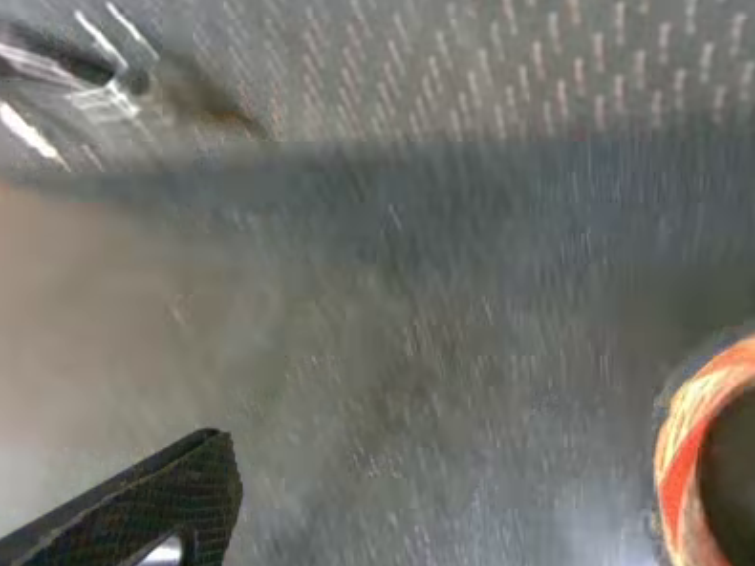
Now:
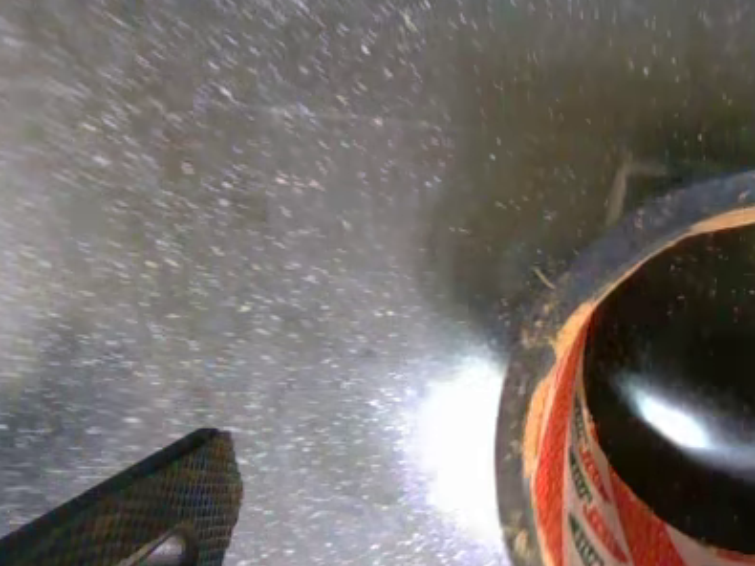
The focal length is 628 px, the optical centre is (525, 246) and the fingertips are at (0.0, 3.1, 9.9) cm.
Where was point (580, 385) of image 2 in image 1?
[694, 483]
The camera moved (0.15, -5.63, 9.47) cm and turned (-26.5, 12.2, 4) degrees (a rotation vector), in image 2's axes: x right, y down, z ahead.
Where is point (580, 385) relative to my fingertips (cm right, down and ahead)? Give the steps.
In image 1: (694, 483)
Lens distortion: small
Corrected for the turn = (694, 483) rotated by (26.5, -12.2, -4) degrees = (554, 172)
Disparity in y = 172 - 385 = -213 px
Pixels from centre = 172 - 246 = -74 px
Depth = (focal length · move down - pixels from centre · move ahead) / disparity = (628 · (-5.63) - (-74) · 9.47) / (-213) = (-3535.64 - (-700.78)) / (-213) = -2834.86 / (-213) = 13.3 cm
Right of the camera = (x - centre x) · depth / focal length = (580 - 525) · 13.3 / 628 = 1.2 cm
Down from the camera = (y - centre y) · depth / focal length = (385 - 246) · 13.3 / 628 = 2.9 cm
From the fingertips = (right, down, depth) - fingertips = (1.2, 2.9, 13.3) - (0.0, 3.1, 9.9) = (1.2, -0.2, 3.4) cm
Between the fingers? no
